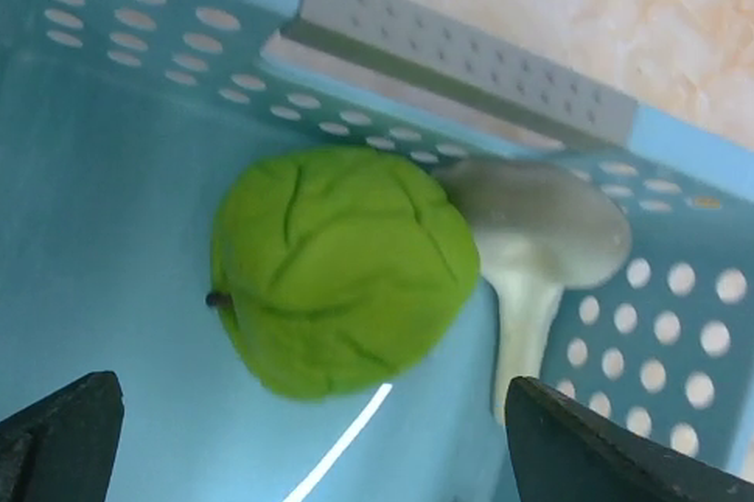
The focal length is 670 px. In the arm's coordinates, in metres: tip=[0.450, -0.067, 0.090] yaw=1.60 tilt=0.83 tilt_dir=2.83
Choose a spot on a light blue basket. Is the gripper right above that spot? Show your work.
Light blue basket: pixel (70, 98)
Where the gripper would land: (281, 377)
Offset right in the image ≈ -0.047 m
Offset up in the image ≈ 0.072 m
Image right, in the arm's axes = (cos(yaw), sin(yaw)) = (cos(1.60), sin(1.60)) = (-0.029, 1.000)
Image up, in the arm's axes = (-sin(yaw), cos(yaw)) = (-1.000, -0.029)
Move = offset right * image right + offset up * image up = -0.047 * (-0.029, 1.000) + 0.072 * (-1.000, -0.029) = (-0.071, -0.049) m
Target = tip + move = (0.450, -0.067) + (-0.071, -0.049) = (0.379, -0.116) m
Distance to move = sqrt((-0.071)^2 + (-0.049)^2) = 0.086 m
Lined up (within 0.02 m)? 0.086 >= 0.02, so no
